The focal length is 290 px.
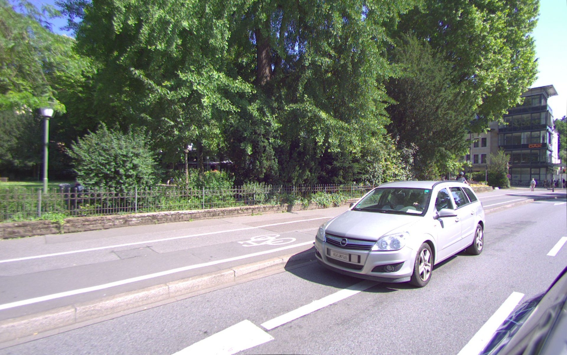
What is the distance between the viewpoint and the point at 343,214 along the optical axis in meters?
5.27

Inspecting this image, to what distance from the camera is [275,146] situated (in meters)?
11.8

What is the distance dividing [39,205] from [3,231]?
5.89 feet

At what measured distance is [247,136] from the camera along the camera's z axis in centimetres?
1113

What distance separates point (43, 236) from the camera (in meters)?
6.43

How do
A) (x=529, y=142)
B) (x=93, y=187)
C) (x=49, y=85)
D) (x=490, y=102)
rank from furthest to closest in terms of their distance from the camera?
(x=529, y=142) → (x=490, y=102) → (x=93, y=187) → (x=49, y=85)

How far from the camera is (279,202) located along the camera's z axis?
11347 mm

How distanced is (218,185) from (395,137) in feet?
46.4

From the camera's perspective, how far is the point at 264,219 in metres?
9.23

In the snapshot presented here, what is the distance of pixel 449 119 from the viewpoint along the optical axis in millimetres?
18008

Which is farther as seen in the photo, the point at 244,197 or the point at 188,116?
the point at 244,197

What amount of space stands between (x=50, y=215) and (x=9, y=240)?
877 mm

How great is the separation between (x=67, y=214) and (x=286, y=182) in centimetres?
745

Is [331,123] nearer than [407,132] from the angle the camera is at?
Yes

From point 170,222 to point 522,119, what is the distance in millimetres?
75158

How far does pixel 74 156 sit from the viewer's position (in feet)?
25.4

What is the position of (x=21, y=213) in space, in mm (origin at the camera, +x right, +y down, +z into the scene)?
(-5799, 844, 6581)

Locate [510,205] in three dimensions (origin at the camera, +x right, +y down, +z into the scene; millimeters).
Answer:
(12795, 1658, 16242)

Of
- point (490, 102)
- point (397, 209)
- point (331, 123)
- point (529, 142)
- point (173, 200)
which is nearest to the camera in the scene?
point (397, 209)

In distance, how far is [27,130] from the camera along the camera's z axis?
4887cm

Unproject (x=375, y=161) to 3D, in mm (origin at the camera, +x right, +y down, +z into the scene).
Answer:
(5386, -667, 16419)

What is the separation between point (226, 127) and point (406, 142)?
1523cm

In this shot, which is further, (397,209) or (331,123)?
(331,123)
